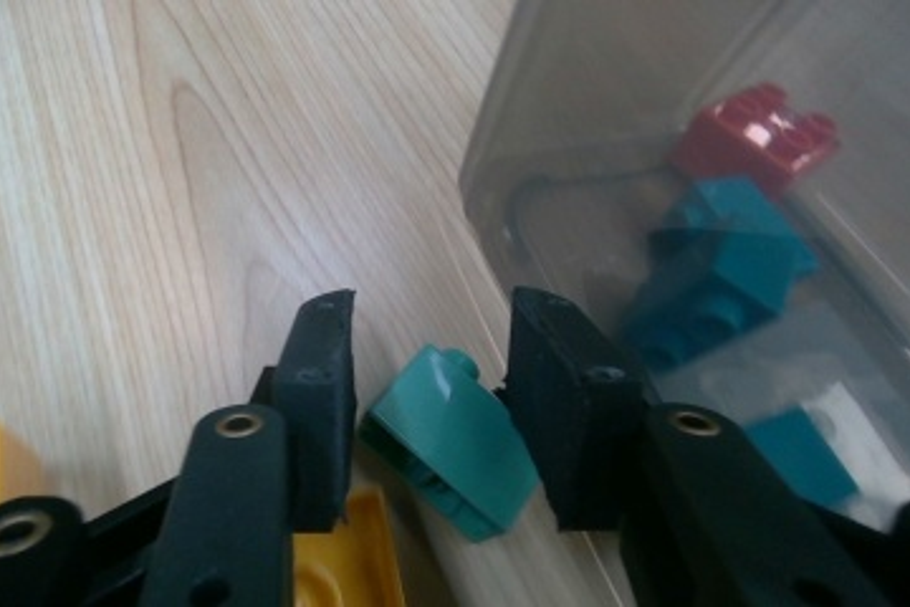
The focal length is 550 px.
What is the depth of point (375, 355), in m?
0.119
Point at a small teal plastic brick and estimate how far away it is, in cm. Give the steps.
Position in the image: (438, 431)
Edges: (394, 379), (524, 500)
Apparent size = sqrt((524 - 394)**2 + (500 - 379)**2) = 178 px
Physical size ~ 2.8 cm
Distance = focal length * physical size / apparent size = 550 * 2.8 / 178 = 8.7 cm
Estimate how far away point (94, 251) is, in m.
0.116
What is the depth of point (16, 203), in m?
0.118
